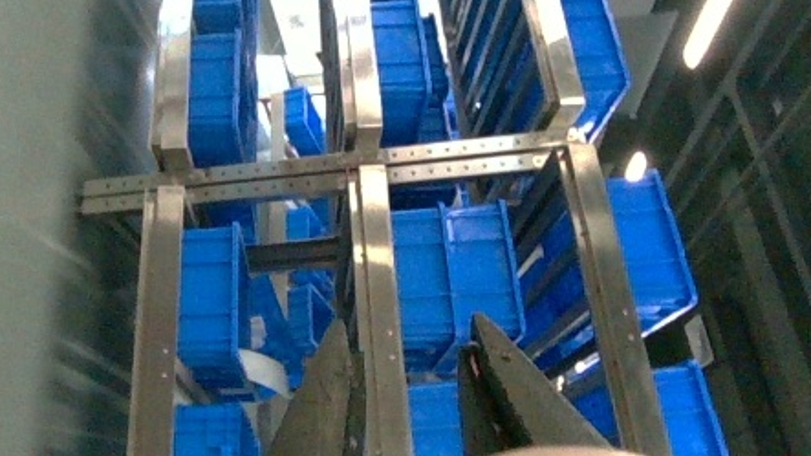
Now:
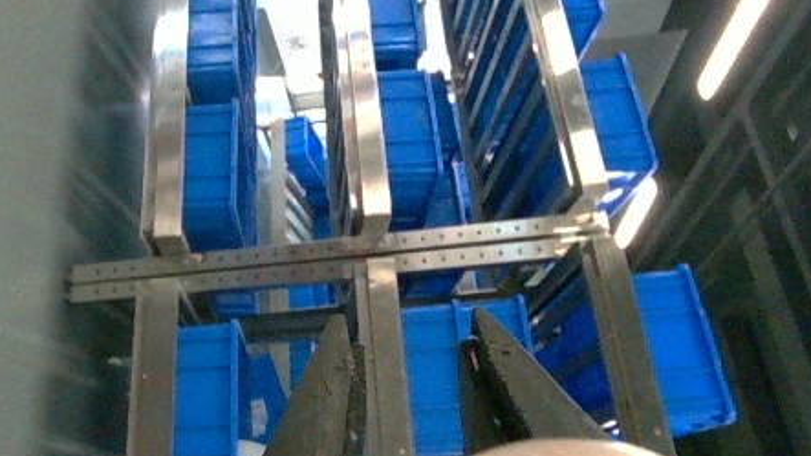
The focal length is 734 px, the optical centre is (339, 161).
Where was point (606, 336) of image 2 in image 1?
[581, 232]
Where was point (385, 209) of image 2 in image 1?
[377, 124]
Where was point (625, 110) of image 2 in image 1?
[601, 35]
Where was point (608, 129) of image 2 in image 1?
[585, 51]
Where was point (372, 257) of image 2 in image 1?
[364, 165]
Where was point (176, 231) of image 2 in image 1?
[182, 144]
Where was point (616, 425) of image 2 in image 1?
[589, 315]
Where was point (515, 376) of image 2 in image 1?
on the gripper
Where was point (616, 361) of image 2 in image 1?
[589, 254]
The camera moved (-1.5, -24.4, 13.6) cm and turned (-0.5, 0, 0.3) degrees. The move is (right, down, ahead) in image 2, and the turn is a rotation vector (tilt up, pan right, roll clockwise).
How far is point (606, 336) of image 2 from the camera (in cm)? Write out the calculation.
In image 1: (581, 232)
Lens distortion: small
Corrected for the turn = (581, 232) rotated by (0.5, 0, -0.3) degrees = (581, 224)
Shift in y = 224 − 336 = -112 px
Pixels from centre = 224 − 161 = 63 px
Depth = (focal length × move down − pixels from centre × move ahead) ÷ shift = (734 × (-24.4) − 63 × 13.6) ÷ (-112) = (-17909.6 − 856.8) ÷ (-112) = -18766.4 ÷ (-112) = 167.6 cm
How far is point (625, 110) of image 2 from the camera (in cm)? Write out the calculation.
In image 1: (601, 35)
Lens distortion: small
Corrected for the turn = (601, 35) rotated by (0.5, 0, -0.3) degrees = (601, 27)
Shift in y = 27 − 110 = -83 px
Pixels from centre = 27 − 161 = -134 px
Depth = (focal length × move down − pixels from centre × move ahead) ÷ shift = (734 × (-24.4) − (-134) × 13.6) ÷ (-83) = (-17909.6 − (-1822.4)) ÷ (-83) = -16087.2 ÷ (-83) = 193.8 cm
